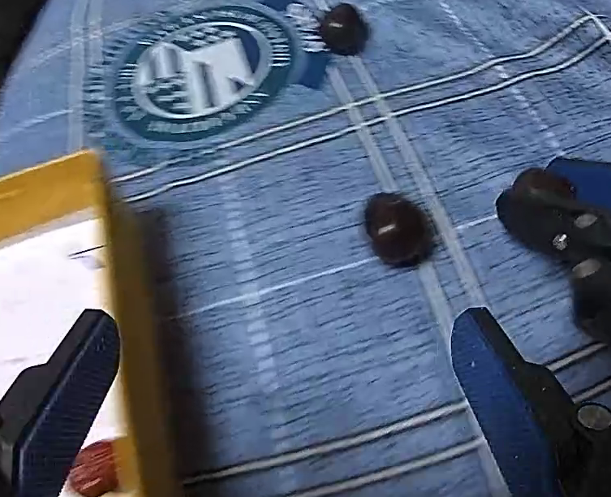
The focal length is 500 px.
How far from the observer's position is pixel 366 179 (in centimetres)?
22.1

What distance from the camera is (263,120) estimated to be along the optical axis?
9.85 inches

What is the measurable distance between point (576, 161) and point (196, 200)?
0.169m

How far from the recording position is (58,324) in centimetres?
20.0

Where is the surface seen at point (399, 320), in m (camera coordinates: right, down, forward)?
(0.036, 0.028, 0.188)

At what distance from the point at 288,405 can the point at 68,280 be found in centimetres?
11.4

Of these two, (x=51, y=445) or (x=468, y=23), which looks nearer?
(x=51, y=445)

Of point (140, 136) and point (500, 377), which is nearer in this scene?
point (500, 377)

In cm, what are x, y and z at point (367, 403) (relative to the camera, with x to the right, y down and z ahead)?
(2.3, 5.7, 17.6)

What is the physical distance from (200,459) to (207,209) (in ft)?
0.370

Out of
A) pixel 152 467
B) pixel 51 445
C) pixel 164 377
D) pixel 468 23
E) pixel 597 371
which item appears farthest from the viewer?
pixel 468 23

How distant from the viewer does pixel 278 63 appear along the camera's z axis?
0.270 m

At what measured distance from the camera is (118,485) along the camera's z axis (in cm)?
15.4

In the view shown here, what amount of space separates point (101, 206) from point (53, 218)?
0.057 m

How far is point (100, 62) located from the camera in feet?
0.969

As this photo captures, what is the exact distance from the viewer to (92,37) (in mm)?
311

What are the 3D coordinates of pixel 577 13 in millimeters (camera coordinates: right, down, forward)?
(149, -120, 218)

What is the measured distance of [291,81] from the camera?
26.1 centimetres

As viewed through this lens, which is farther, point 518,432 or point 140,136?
point 140,136

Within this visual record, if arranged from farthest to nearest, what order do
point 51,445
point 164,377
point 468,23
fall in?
point 468,23
point 164,377
point 51,445

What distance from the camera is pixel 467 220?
0.664 feet

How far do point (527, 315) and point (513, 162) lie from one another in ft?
0.238

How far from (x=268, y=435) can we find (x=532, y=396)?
4.52 inches
